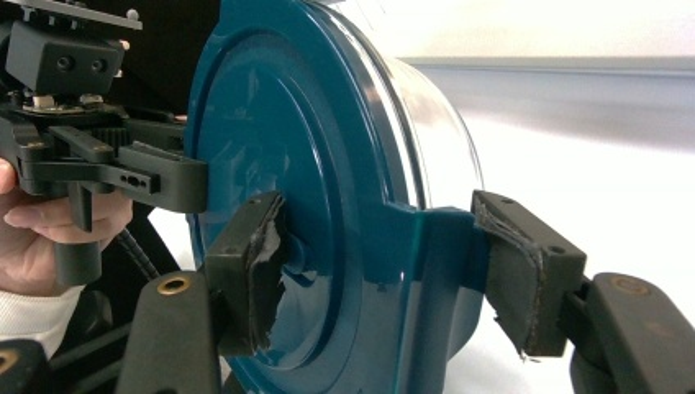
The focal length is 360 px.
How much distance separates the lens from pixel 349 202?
0.09 metres

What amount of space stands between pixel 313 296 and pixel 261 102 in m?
0.07

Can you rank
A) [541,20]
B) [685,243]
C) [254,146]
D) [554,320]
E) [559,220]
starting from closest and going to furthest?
[554,320] → [254,146] → [685,243] → [559,220] → [541,20]

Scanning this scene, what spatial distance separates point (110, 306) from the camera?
16.77 inches

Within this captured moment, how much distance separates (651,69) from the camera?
204mm

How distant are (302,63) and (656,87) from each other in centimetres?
22.1

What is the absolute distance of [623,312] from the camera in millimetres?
57

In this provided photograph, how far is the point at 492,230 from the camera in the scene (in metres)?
0.08

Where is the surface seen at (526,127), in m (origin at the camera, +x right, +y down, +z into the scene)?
(0.121, -0.047, 0.238)

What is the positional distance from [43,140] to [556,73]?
12.10 inches

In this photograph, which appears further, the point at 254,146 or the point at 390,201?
the point at 254,146

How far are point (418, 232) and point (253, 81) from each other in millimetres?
87

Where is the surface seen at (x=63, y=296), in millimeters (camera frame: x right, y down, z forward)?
(-201, 71, 251)

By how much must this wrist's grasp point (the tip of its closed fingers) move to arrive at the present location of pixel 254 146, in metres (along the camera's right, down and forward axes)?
(-0.042, -0.024, 0.014)

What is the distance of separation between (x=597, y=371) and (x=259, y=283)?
6.4 centimetres

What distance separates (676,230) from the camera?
0.536ft

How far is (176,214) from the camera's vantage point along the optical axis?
0.44 meters

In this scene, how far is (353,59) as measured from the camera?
83 millimetres

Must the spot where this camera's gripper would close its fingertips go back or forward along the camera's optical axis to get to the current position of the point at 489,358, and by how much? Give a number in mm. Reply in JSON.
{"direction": "forward", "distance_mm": 65}

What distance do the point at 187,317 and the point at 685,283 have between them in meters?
0.20

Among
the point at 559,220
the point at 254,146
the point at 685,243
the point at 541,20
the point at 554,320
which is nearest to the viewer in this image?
the point at 554,320

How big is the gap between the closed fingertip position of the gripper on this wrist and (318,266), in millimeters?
27

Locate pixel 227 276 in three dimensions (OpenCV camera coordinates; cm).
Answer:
(-2.3, 1.5, 6.9)

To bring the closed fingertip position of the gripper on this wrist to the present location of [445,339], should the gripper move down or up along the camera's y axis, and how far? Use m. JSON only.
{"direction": "down", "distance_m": 0.025}

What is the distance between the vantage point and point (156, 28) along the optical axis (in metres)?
1.00

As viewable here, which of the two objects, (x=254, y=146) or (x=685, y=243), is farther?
(x=685, y=243)
